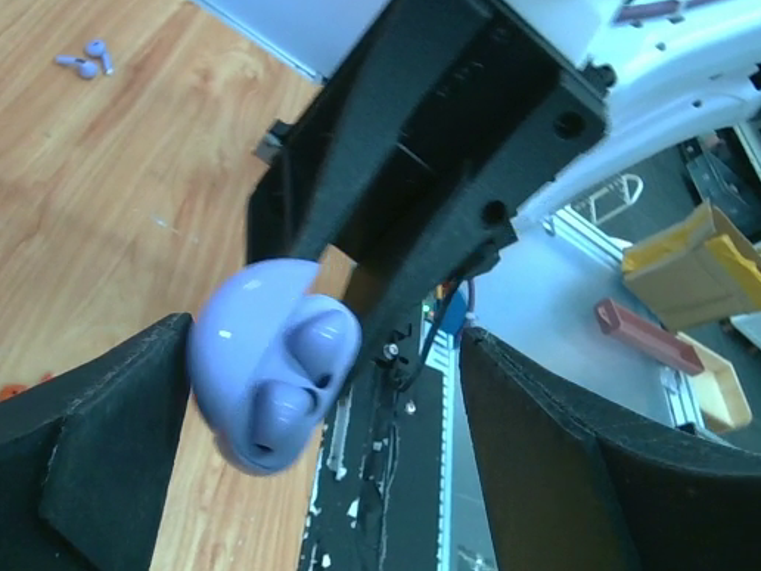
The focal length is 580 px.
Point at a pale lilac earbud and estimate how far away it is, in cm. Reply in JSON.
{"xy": [98, 46], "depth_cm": 50.0}
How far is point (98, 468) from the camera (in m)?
0.088
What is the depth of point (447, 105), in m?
0.179
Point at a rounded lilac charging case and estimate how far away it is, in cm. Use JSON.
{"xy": [245, 384], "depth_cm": 12.1}
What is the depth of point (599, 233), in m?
0.892
